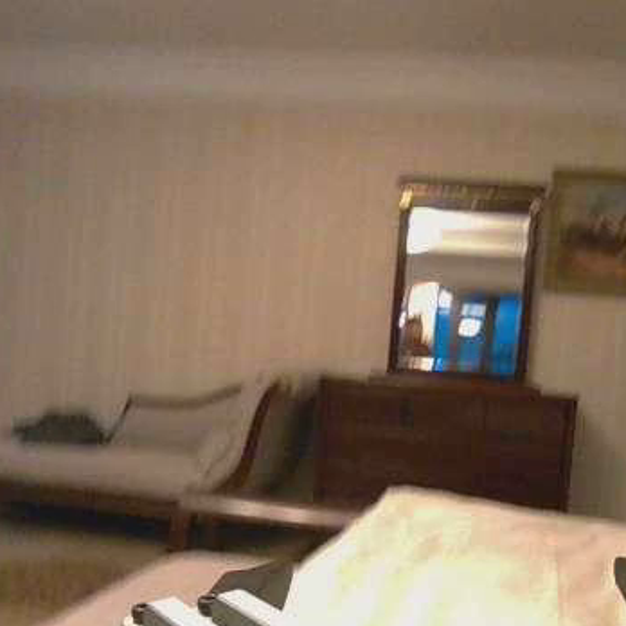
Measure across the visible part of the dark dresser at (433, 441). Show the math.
Actual size: about 110.6 cm
Edge pixels: (318, 438), (571, 445)
Apparent size = sqrt((571 - 318)^2 + (445 - 438)^2) = 253 px
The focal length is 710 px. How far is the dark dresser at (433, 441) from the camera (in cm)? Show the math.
Depth = focal length * actual size / apparent size = 710 * 110.6 / 253 = 310.4 cm
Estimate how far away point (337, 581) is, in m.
1.058
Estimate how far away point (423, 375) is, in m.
3.510
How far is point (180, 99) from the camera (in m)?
3.607
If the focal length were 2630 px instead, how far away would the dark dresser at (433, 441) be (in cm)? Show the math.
Depth = focal length * actual size / apparent size = 2630 * 110.6 / 253 = 1149.7 cm
